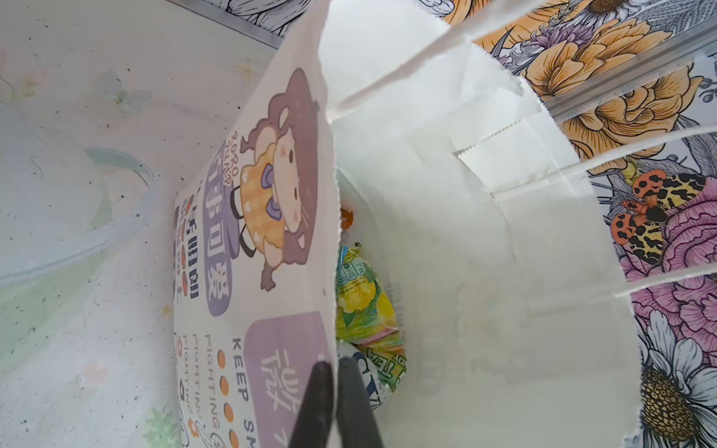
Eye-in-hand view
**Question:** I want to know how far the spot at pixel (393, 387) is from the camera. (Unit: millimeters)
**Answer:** ~269 mm.

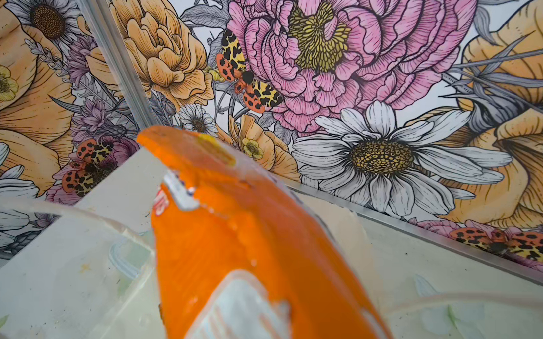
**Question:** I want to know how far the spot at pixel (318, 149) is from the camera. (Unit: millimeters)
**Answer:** ~478 mm.

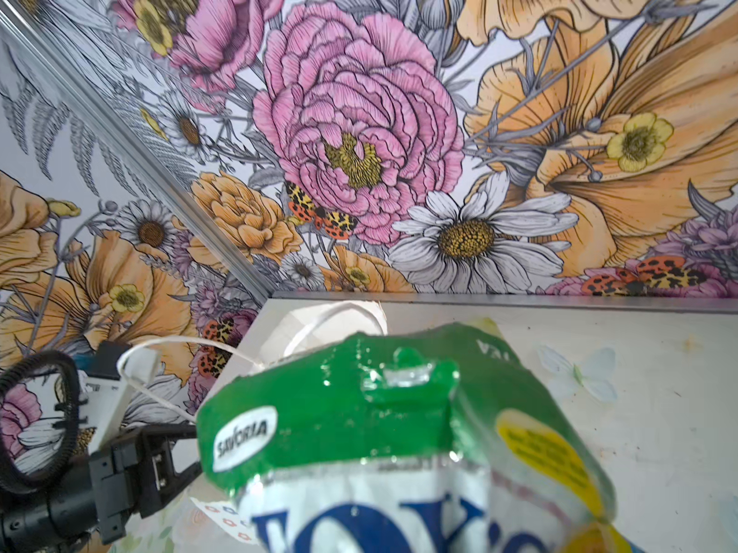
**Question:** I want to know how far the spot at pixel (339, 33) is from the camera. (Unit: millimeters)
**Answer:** ~399 mm.

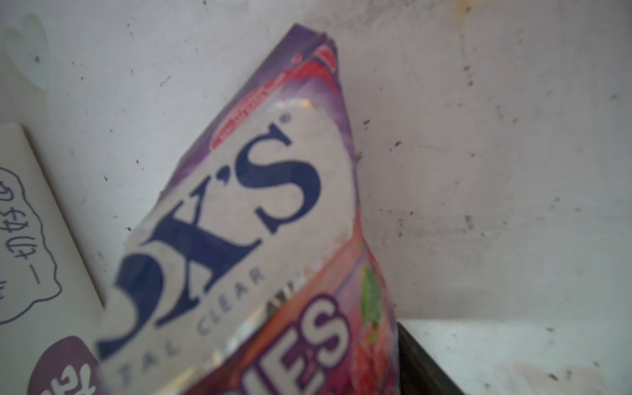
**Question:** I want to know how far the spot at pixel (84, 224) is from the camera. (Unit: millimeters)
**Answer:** ~137 mm.

